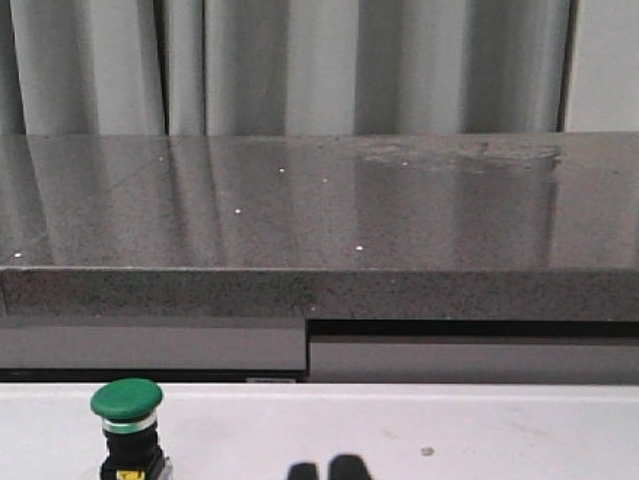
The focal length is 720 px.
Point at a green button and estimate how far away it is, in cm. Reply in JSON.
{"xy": [124, 400], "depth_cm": 39.0}
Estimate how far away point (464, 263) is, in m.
0.53
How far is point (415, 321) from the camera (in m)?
0.54
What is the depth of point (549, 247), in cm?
55.4
